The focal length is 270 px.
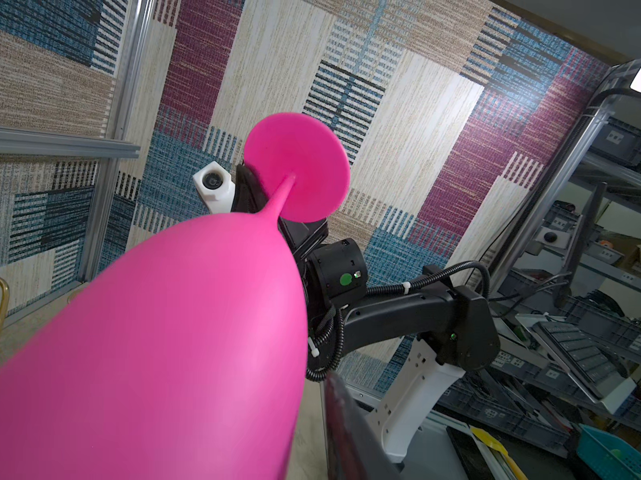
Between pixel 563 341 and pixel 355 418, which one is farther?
pixel 563 341

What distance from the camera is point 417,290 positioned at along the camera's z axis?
1.332 feet

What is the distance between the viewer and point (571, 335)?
772 millimetres

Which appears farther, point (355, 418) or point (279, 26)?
point (279, 26)

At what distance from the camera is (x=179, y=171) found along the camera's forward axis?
2.124 feet

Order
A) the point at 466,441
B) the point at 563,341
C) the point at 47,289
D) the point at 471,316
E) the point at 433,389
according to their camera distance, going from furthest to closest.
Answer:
1. the point at 466,441
2. the point at 563,341
3. the point at 47,289
4. the point at 433,389
5. the point at 471,316

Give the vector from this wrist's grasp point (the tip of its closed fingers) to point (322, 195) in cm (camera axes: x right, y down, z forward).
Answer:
(1.5, -7.6, 8.0)

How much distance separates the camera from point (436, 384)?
43.3cm

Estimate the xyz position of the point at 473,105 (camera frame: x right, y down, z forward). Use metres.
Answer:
(0.342, -0.290, 0.667)

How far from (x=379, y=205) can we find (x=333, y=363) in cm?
46.1

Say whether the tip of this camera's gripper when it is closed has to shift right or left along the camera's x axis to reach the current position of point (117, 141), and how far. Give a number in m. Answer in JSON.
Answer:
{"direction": "left", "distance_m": 0.431}

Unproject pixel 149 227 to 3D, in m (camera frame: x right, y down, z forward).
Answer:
(-0.475, -0.032, 0.681)

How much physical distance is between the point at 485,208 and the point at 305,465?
69.0 centimetres

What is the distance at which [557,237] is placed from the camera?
2.395 feet

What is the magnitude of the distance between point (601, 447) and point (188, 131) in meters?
1.752

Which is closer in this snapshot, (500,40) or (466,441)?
(500,40)

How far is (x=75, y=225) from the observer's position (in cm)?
59.5

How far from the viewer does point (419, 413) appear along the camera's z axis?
45.2cm

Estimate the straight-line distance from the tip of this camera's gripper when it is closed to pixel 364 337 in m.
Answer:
0.277

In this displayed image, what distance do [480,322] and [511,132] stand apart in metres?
0.511

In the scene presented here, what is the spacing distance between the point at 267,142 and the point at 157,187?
25.00 inches

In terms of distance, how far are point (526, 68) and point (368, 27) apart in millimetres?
359

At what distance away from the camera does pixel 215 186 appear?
272 millimetres

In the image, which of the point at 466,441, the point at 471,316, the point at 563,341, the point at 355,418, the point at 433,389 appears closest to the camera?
the point at 355,418

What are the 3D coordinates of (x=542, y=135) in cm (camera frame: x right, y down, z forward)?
(50.7, -23.0, 70.8)

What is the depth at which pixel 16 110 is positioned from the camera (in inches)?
14.54

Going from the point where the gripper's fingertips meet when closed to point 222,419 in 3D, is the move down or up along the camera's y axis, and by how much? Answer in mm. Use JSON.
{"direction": "up", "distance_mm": 18}
